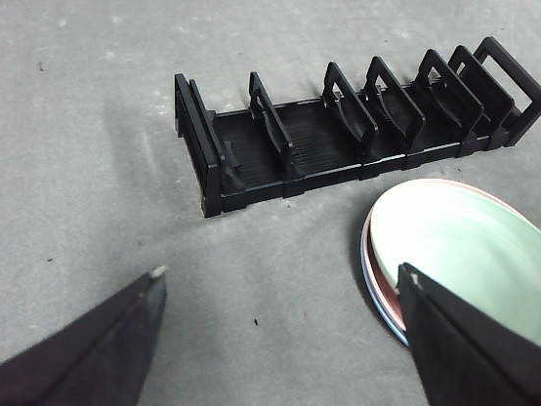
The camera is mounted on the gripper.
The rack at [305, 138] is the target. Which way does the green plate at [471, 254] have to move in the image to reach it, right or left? Left.
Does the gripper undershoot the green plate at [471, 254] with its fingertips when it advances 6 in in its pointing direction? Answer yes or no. Yes.
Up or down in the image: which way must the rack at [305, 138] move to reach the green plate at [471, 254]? Down.
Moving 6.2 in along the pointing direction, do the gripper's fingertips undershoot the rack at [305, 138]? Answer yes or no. Yes.
